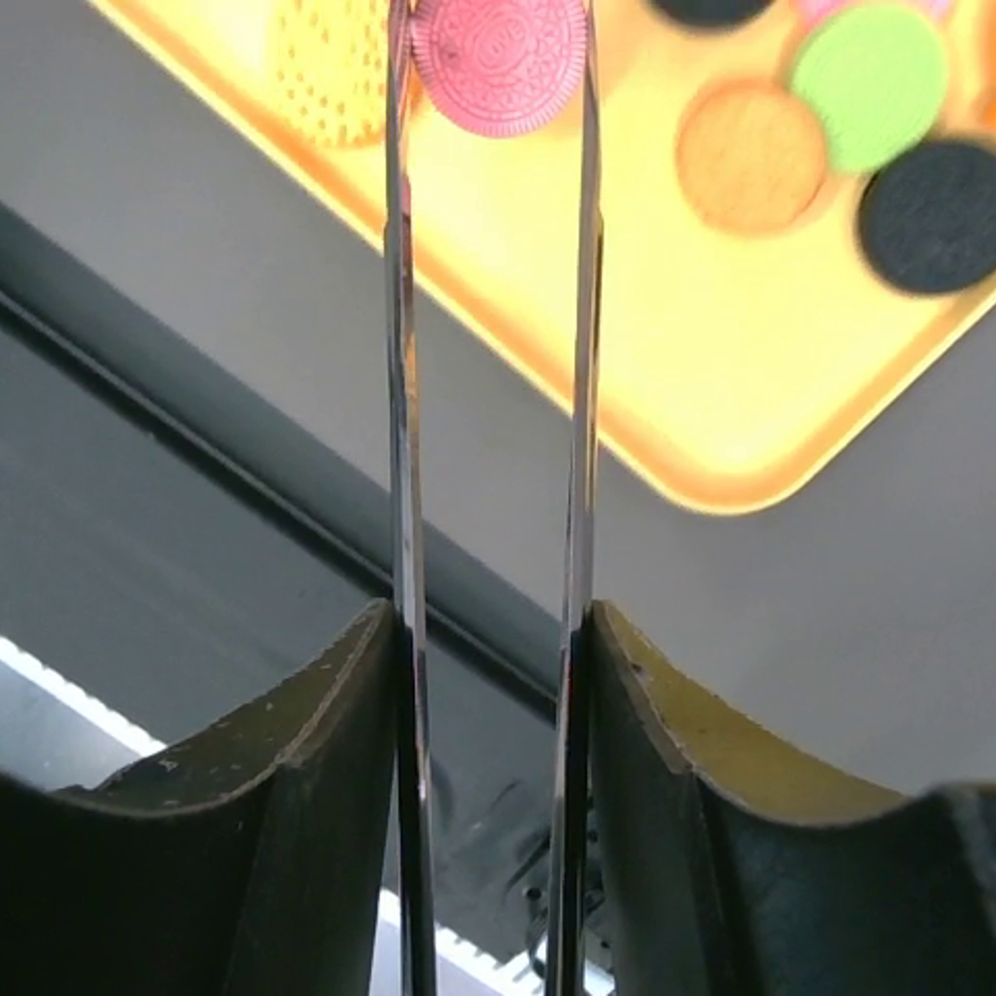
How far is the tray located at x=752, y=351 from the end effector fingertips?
~0.161 metres
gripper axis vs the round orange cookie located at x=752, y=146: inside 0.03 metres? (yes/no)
no
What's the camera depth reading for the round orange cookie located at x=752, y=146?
~0.237 metres
